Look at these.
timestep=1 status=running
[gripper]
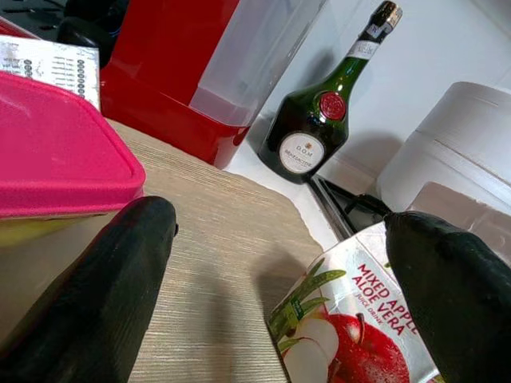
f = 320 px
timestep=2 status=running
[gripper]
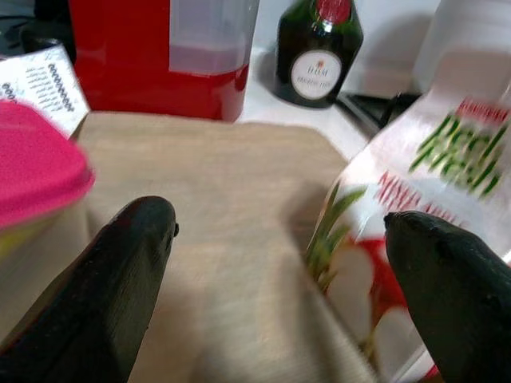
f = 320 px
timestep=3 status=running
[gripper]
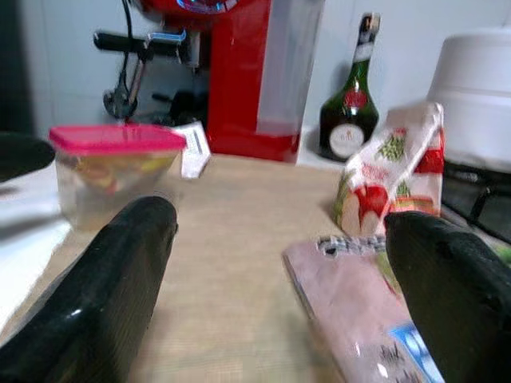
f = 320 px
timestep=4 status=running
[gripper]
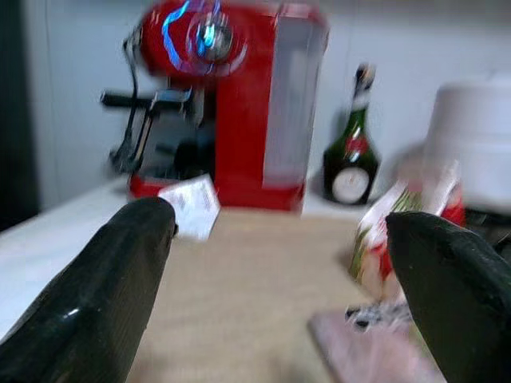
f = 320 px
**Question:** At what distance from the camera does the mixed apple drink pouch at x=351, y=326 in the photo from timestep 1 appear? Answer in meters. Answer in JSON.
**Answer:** {"answer_m": 0.144}

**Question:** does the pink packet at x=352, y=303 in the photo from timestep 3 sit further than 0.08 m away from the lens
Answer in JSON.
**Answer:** {"answer": true}

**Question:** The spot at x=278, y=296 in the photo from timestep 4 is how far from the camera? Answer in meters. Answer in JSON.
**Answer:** {"answer_m": 0.262}

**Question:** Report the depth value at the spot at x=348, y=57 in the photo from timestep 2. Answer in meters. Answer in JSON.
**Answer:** {"answer_m": 0.373}

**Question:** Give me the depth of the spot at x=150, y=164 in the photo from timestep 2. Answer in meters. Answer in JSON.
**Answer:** {"answer_m": 0.222}

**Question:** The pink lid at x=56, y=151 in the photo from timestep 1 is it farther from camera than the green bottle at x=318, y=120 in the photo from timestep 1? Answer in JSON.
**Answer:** {"answer": false}

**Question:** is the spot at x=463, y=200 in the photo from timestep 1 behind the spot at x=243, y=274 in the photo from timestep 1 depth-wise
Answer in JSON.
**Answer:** {"answer": false}

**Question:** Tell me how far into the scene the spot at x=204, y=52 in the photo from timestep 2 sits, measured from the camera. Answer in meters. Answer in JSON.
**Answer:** {"answer_m": 0.252}

